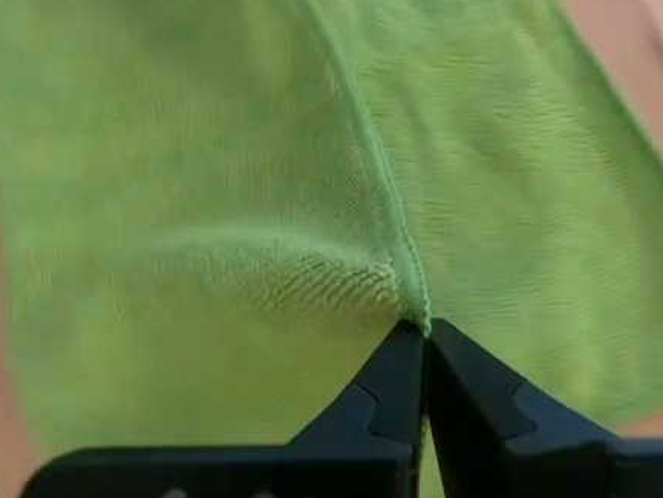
> Need depth of the spot at pixel (639, 127) from the camera.
16.8 centimeters from the camera.
> Order the spot at pixel (107, 316) and the spot at pixel (642, 314) by distance to the camera: which is closest?
That would be the spot at pixel (642, 314).
> If I'm looking through this camera, how far away is the spot at pixel (63, 336)?
Maybe 18.7 centimeters.
> the camera and the spot at pixel (72, 439) less than 40 centimeters apart? (yes/no)
Yes
